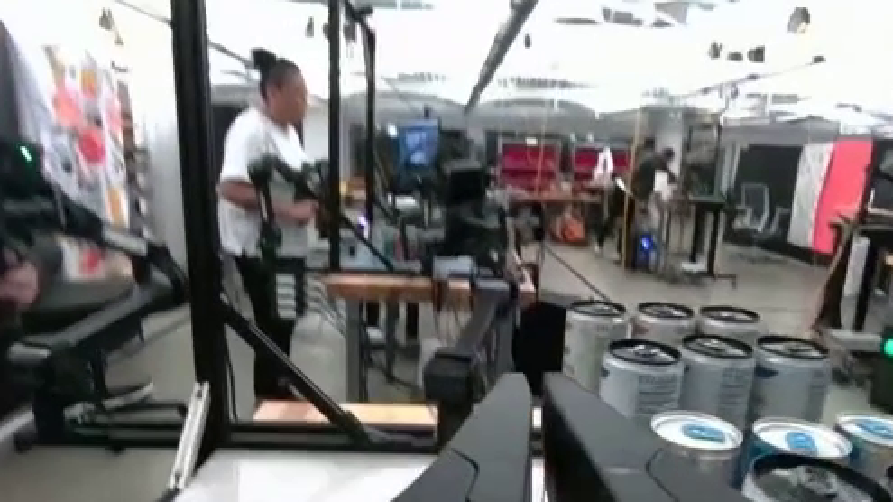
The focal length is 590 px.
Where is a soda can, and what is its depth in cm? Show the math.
Position in the image: (702, 437)
Edges: (655, 417), (739, 459)
Apparent size = √((739 - 655)² + (459 - 417)²) = 94 px
True size ≈ 5.3 cm
Depth = focal length · true size / apparent size = 590 · 5.3 / 94 = 33.3 cm
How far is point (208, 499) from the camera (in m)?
0.747
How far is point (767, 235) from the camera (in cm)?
495.0
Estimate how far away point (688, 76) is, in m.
4.896
